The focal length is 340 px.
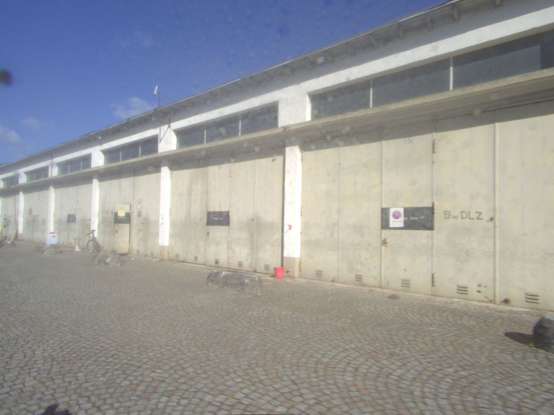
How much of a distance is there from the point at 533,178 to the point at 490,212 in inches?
33.6

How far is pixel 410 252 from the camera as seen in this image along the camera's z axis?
24.4 ft

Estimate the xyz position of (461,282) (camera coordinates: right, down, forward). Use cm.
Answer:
(360, 142, 682)

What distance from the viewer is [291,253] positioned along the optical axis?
9127 millimetres

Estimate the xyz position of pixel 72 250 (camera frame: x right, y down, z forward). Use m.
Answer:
(-9.94, 2.01, 16.02)

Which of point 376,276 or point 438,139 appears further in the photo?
point 376,276

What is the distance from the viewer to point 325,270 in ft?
28.3

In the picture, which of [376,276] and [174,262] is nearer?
[376,276]

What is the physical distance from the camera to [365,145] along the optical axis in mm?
8191

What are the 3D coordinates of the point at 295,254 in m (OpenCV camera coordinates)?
(0.49, 1.21, 9.07)

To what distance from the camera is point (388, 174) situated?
7818 millimetres

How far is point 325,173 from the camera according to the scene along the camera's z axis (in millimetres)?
8805

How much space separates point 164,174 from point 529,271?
37.5 feet

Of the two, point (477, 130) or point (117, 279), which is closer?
point (477, 130)

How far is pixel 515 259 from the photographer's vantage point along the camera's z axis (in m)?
6.32

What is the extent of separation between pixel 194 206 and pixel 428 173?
304 inches

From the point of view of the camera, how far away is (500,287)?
643cm

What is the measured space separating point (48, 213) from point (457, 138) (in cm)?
2286

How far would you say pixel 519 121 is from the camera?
643cm

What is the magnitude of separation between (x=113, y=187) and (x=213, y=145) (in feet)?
24.7

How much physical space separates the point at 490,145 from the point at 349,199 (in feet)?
9.81

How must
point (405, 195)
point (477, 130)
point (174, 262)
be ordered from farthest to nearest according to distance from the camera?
point (174, 262) → point (405, 195) → point (477, 130)

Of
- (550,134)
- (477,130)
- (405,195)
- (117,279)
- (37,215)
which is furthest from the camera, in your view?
(37,215)
